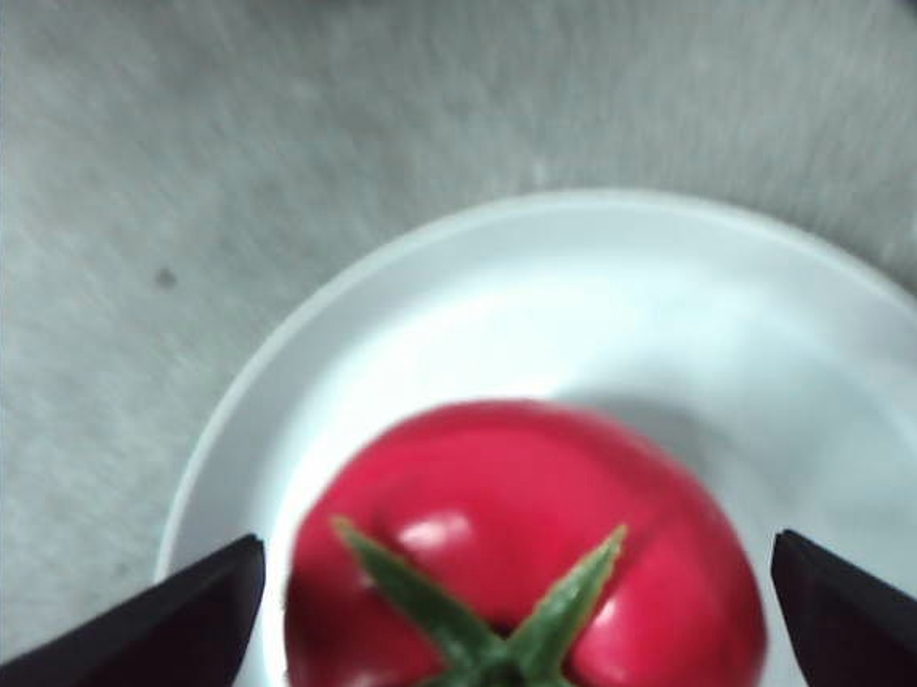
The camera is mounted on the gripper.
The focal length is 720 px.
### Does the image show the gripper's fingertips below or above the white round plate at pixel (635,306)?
The gripper's fingertips appear below the white round plate at pixel (635,306) in the image.

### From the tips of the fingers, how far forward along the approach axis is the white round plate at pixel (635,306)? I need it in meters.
The white round plate at pixel (635,306) is 0.054m ahead.

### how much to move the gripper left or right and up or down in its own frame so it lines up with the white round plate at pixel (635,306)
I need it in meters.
Aligning the claw with the white round plate at pixel (635,306) in the gripper frame takes 0.025m right and 0.029m up.

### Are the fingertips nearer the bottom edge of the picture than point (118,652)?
No.

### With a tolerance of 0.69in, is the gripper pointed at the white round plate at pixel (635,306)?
No.

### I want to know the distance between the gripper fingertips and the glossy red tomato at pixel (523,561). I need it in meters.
About 0.025m from the glossy red tomato at pixel (523,561).

